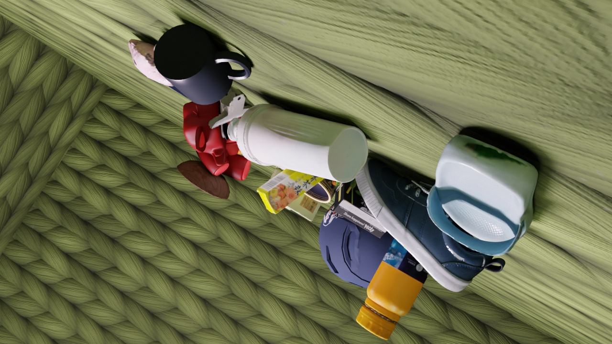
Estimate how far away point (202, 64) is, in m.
0.503
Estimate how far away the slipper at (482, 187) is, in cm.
44.4
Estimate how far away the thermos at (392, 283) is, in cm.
72.8
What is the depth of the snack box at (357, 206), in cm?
68.2
